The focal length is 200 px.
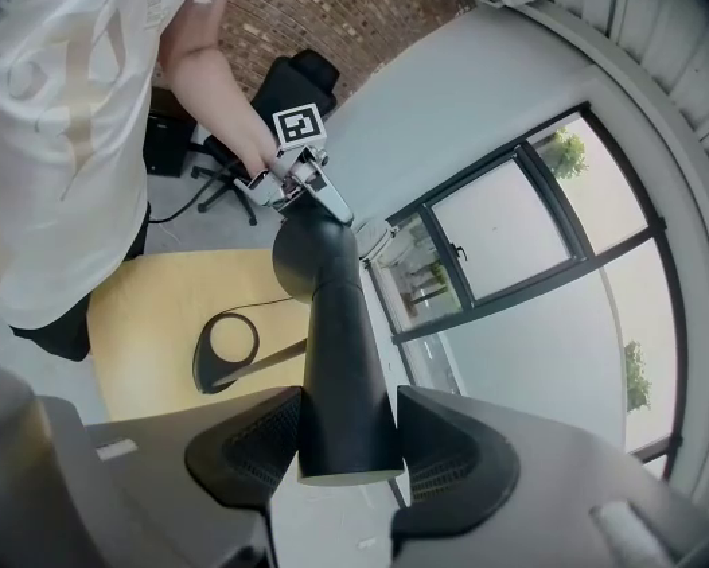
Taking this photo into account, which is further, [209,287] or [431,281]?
[431,281]

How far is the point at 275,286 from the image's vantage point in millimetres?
635

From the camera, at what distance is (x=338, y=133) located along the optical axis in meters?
1.60

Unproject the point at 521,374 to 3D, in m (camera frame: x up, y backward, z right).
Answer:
(-0.637, -1.133, 1.194)

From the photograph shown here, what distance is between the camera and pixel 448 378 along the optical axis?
1.48 meters

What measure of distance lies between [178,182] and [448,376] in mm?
2610

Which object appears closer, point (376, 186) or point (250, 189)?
point (250, 189)

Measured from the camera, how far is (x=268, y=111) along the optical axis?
1094 mm

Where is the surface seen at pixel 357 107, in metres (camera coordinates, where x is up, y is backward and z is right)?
(1.558, -1.462, 0.032)

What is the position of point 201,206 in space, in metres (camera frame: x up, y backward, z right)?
(0.581, -1.229, -1.127)

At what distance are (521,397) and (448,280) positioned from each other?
1.05 meters

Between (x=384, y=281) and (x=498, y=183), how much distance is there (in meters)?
1.17

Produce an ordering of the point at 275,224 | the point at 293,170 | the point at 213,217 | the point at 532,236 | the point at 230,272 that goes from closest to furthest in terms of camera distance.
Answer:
the point at 293,170, the point at 230,272, the point at 532,236, the point at 213,217, the point at 275,224

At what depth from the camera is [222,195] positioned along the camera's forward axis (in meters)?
1.43

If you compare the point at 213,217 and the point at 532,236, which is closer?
the point at 532,236

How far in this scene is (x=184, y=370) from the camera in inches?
13.92

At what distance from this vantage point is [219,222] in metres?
1.33

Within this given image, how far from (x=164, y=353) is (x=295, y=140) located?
1.639ft

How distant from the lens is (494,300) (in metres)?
1.19

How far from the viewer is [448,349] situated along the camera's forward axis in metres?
1.46

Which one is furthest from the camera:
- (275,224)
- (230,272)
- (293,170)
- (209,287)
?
(275,224)

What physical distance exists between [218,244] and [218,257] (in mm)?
963

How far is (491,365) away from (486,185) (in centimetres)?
128.9
